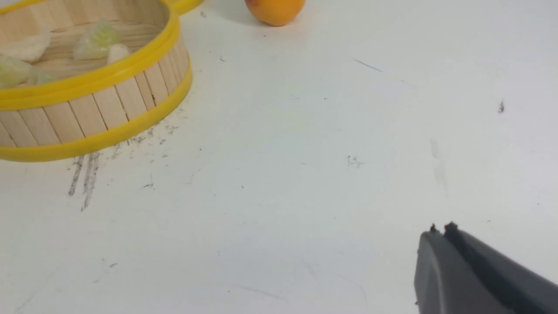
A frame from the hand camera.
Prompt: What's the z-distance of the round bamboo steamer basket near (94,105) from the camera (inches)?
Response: I'd say 12.6 inches.

